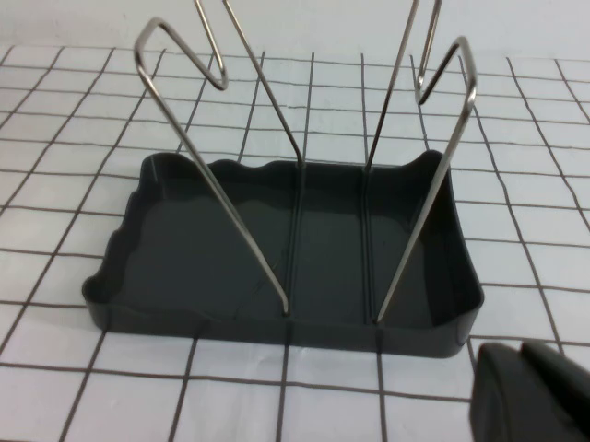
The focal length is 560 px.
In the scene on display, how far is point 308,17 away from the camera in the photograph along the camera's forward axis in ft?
1.82

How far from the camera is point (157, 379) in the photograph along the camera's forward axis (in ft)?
0.96

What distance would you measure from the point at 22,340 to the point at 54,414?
5.2 centimetres

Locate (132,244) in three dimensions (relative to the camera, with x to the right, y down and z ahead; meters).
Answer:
(-0.103, 0.007, 0.359)

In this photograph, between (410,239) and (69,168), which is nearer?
(410,239)

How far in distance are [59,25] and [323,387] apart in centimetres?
46.4

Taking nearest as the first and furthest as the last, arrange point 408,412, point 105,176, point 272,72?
point 408,412, point 105,176, point 272,72

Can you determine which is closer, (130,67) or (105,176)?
(105,176)

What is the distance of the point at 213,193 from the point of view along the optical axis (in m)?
0.40

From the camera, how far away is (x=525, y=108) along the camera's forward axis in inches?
20.57

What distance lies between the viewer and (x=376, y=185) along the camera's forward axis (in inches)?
15.82

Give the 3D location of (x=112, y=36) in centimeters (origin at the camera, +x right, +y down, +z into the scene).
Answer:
(-18.3, -19.9, 57.0)

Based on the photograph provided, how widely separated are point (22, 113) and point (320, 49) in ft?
0.95

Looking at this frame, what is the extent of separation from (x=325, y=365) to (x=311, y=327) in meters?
0.03

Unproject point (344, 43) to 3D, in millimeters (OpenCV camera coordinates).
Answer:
(52, -193, 572)

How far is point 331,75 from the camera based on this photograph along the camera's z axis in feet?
1.80

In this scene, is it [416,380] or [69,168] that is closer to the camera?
[416,380]

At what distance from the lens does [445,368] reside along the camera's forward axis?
310 mm

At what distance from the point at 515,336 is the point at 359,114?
0.815 feet

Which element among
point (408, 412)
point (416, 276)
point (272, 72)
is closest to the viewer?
point (408, 412)

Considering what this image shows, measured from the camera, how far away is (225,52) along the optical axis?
572 mm

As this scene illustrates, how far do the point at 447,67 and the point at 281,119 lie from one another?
0.20 metres

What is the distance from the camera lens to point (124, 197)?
0.40 meters
